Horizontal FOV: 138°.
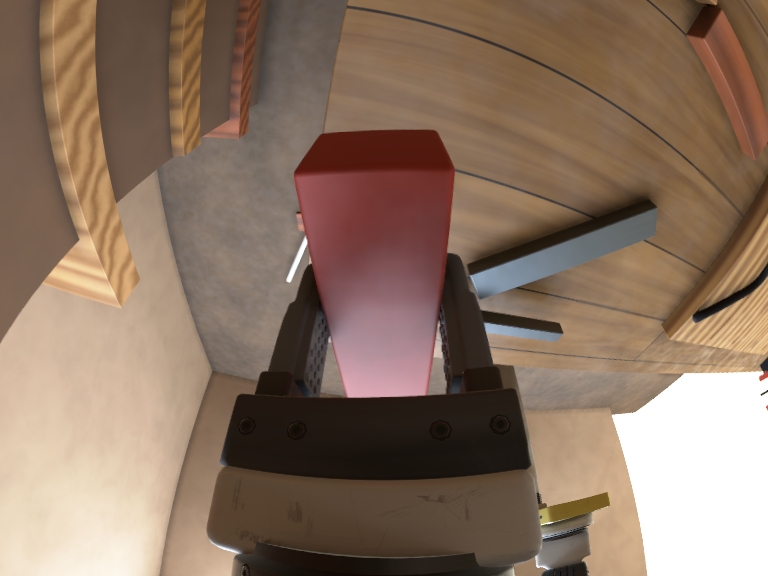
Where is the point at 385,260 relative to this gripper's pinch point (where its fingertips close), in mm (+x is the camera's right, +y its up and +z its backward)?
(1, 2, 40)

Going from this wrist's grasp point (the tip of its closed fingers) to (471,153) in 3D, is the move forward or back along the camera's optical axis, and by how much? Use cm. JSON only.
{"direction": "forward", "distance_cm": 10.6}

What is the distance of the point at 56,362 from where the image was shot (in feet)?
1.855

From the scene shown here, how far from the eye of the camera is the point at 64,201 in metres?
0.250

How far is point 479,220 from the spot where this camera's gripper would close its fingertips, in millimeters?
183

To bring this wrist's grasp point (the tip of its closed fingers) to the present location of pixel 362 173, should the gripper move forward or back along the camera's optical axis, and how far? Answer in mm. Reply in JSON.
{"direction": "back", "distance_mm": 58}

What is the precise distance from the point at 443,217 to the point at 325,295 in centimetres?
4.5

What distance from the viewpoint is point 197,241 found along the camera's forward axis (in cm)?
124.3

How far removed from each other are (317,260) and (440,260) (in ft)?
0.116

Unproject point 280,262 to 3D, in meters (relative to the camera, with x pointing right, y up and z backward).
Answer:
(-0.448, 0.110, -1.324)

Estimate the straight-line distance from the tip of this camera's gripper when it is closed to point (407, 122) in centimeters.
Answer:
15.2

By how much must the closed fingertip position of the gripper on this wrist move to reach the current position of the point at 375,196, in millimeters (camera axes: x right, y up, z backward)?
(-2, 16, 54)

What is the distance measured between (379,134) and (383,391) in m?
0.109

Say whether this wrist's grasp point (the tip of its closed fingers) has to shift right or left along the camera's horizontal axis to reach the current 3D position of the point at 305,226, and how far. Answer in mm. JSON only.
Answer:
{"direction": "left", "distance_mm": 21}

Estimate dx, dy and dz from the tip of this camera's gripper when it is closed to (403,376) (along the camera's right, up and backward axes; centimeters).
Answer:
(0.9, -4.4, -0.3)

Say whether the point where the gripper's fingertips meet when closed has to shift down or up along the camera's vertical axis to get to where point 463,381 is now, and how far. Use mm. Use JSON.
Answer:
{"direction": "down", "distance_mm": 31}

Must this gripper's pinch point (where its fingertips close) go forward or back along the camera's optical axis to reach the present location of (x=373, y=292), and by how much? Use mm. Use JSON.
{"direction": "back", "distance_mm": 31}

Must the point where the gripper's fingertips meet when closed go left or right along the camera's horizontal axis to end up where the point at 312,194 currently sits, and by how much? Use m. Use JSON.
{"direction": "left", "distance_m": 0.018}

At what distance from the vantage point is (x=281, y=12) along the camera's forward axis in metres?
0.655

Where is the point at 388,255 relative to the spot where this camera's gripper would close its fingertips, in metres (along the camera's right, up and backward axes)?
(0.001, 0.003, 0.041)
